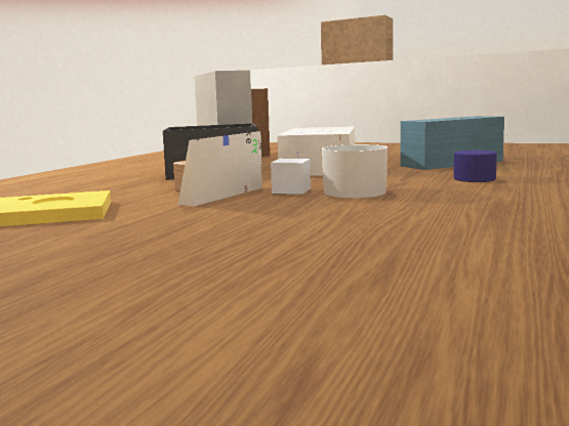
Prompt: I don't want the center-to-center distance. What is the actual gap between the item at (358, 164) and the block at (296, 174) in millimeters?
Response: 17 millimeters.

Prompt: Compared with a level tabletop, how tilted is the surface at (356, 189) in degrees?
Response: 87°.

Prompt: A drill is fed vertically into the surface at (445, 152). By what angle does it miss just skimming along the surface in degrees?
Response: 0°.

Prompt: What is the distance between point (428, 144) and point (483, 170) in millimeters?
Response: 113 millimeters.

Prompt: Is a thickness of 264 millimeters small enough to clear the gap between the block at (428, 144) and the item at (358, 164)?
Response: No.

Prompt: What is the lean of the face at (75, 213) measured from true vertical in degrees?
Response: 2°.

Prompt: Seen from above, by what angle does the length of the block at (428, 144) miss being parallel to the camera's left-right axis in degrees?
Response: 27°.

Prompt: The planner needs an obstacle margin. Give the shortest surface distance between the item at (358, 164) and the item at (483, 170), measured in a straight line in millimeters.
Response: 98 millimeters.

